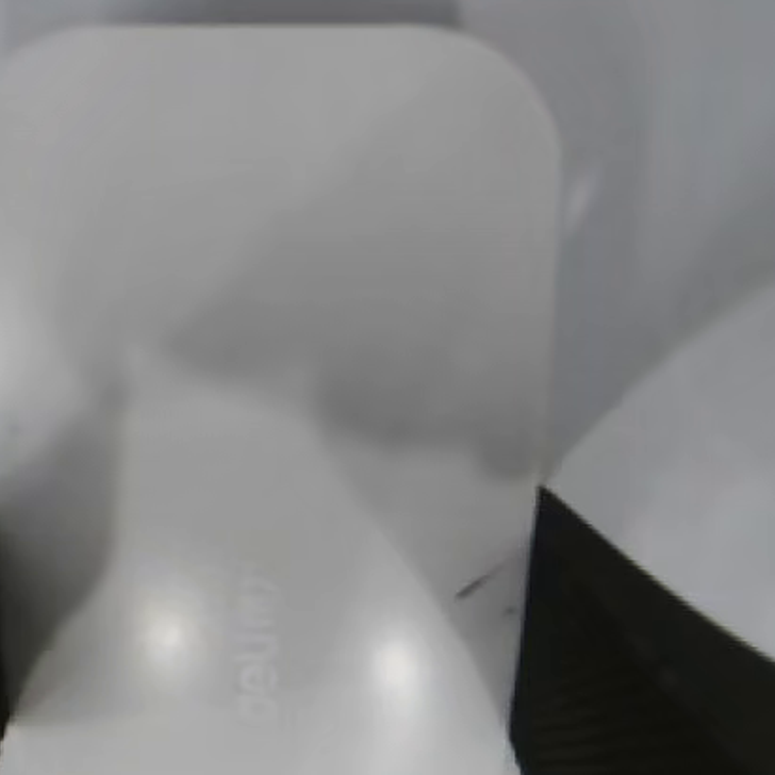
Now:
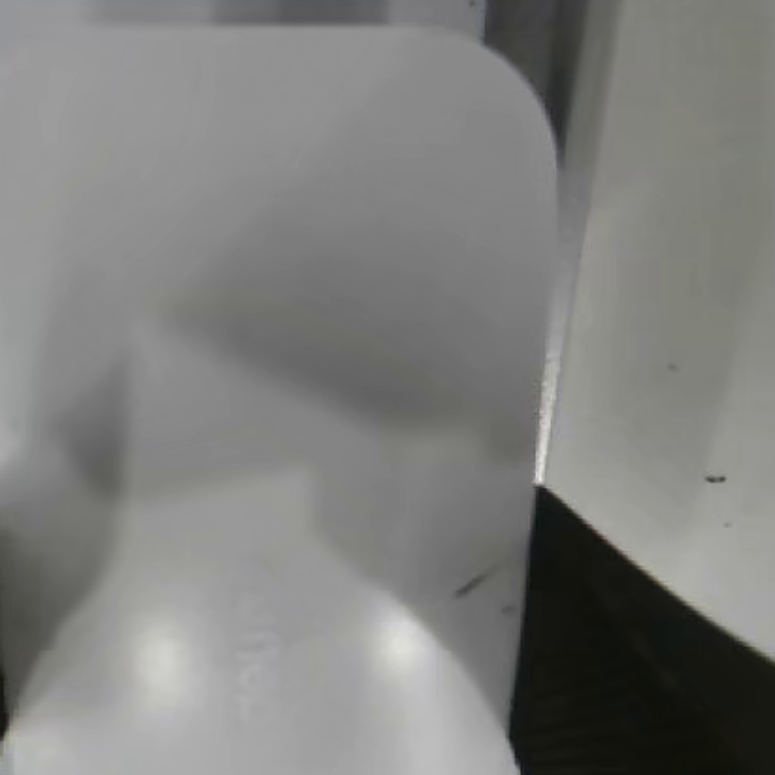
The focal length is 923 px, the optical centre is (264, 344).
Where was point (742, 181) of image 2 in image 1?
out of view
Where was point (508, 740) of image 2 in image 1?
moved
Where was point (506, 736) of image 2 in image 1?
moved
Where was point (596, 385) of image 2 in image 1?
out of view
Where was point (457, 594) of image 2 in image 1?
moved
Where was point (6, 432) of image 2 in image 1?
moved
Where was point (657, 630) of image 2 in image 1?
on the gripper
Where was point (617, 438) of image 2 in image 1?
out of view
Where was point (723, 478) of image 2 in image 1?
out of view
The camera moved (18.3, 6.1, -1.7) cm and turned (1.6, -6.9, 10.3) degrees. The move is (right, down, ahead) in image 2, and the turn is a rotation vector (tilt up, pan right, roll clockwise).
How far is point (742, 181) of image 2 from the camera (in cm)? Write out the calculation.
In image 1: out of view, so can't triangulate
Depth ≈ 13.9 cm
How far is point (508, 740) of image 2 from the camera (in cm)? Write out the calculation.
In image 1: it moved, so can't triangulate
Depth ≈ 10.9 cm
